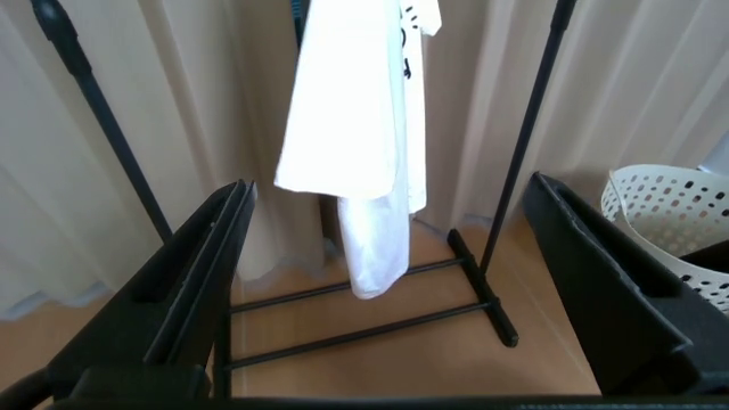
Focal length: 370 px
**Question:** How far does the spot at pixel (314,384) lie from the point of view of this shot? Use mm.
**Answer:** 945

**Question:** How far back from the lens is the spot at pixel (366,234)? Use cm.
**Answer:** 63

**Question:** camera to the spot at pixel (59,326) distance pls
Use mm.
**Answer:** 1080

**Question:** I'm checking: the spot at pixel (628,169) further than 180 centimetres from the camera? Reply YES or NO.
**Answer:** NO

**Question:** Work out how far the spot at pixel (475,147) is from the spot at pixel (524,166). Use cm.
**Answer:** 19

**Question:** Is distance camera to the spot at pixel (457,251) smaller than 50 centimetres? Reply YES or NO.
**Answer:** NO

